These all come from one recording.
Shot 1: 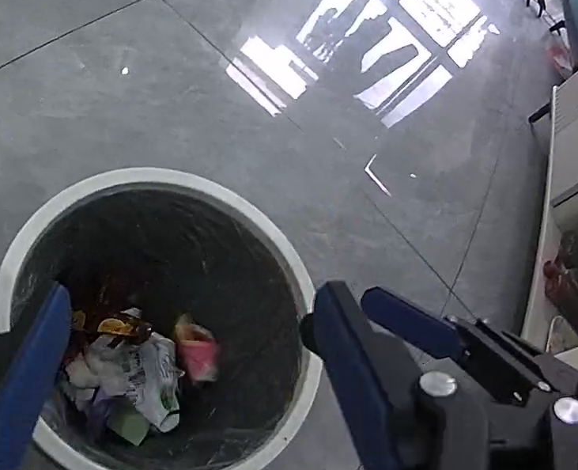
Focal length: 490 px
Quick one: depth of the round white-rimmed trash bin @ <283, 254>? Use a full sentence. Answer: The distance from the camera to the round white-rimmed trash bin @ <283, 254> is 40.6 cm.
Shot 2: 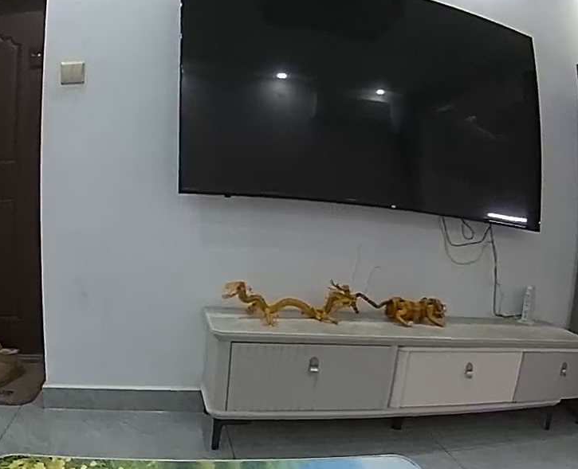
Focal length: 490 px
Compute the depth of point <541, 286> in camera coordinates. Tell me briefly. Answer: Looking through the camera, point <541, 286> is about 214.2 cm away.
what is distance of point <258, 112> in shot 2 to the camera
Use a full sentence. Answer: Measured from the camera, point <258, 112> in shot 2 is 166.1 cm away.
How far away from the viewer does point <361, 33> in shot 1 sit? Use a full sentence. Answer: The camera's distance to point <361, 33> in shot 1 comes out to 112.2 cm.
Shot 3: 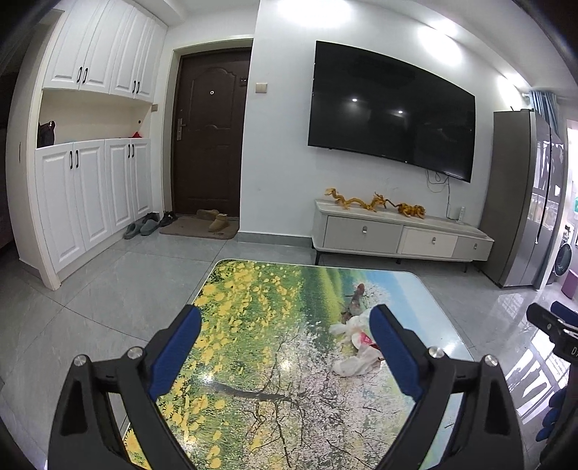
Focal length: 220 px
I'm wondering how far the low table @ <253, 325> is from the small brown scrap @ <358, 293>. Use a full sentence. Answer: In the real scene, the small brown scrap @ <358, 293> and the low table @ <253, 325> are separated by 22.0 cm, point to point.
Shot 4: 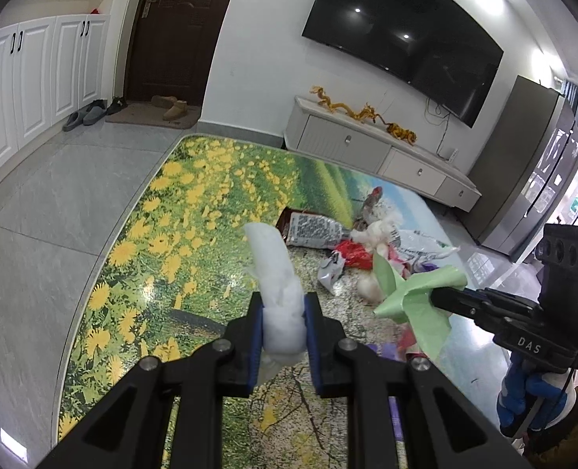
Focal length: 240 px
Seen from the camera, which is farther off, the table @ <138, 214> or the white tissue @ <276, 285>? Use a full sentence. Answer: Of the pair the table @ <138, 214> and the white tissue @ <276, 285>, the one farther out is the table.
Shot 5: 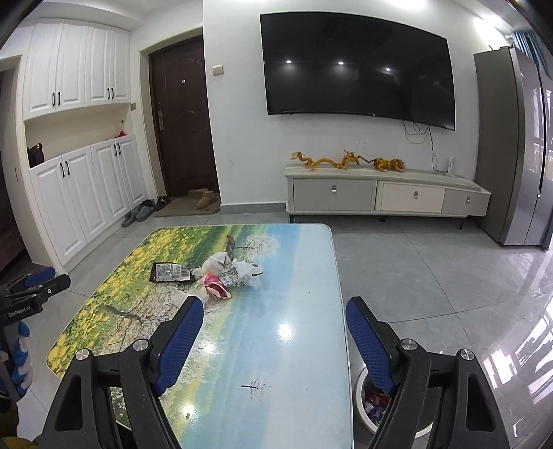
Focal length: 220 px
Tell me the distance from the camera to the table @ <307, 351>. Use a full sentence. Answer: Looking through the camera, the table @ <307, 351> is about 28.4 cm away.
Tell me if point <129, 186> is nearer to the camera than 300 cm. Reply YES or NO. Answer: YES
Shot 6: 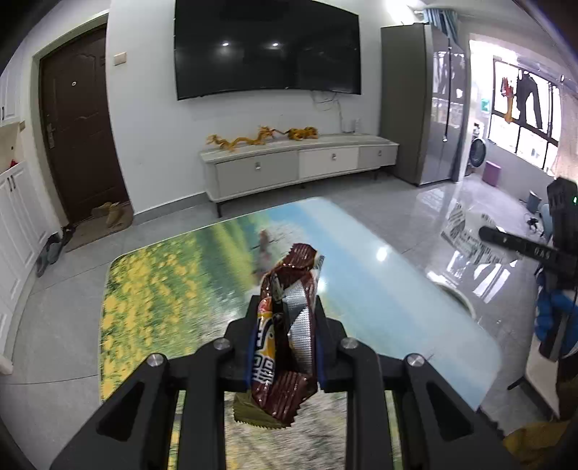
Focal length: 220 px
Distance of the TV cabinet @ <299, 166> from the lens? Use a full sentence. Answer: The distance between the lens and the TV cabinet @ <299, 166> is 154.4 cm.
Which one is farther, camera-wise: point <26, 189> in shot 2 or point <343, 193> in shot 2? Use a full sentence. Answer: Of the two, point <26, 189> in shot 2 and point <343, 193> in shot 2, the farther is point <26, 189> in shot 2.
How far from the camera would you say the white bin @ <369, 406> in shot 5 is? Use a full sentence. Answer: The estimated depth of the white bin @ <369, 406> in shot 5 from the camera is 39.8 cm.
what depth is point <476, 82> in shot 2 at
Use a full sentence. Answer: Along the camera's viewing axis, point <476, 82> in shot 2 is 189.3 cm out.
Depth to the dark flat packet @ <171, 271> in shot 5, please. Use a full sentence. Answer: Relative to the camera, the dark flat packet @ <171, 271> in shot 5 sits at a depth of 43.8 cm.
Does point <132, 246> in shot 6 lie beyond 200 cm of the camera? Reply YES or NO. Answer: NO
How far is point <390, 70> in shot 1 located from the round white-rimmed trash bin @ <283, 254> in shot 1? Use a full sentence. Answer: Point <390, 70> in shot 1 and the round white-rimmed trash bin @ <283, 254> in shot 1 sit about 86.0 cm from each other.
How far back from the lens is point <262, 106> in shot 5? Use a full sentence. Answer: The camera's distance to point <262, 106> in shot 5 comes out to 153.1 cm.
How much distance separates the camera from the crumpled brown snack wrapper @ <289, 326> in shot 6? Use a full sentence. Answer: The depth of the crumpled brown snack wrapper @ <289, 326> in shot 6 is 9.2 cm.
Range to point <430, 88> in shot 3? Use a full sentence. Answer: Relative to the camera, point <430, 88> in shot 3 sits at a depth of 119.2 cm.
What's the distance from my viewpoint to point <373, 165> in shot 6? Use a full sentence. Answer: In camera coordinates, point <373, 165> in shot 6 has a depth of 188.0 cm.
